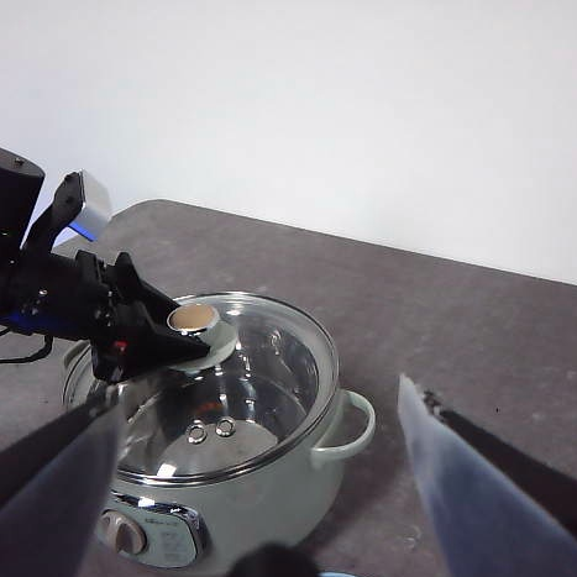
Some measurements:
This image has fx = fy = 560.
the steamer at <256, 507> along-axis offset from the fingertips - 208 millimetres
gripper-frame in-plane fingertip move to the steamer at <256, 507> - left 6 millimetres / down 219 millimetres
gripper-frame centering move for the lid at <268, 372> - right 4 millimetres / down 201 millimetres
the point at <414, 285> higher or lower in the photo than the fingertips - higher
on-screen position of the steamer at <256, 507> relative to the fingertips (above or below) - below
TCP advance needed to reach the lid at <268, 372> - 374 millimetres
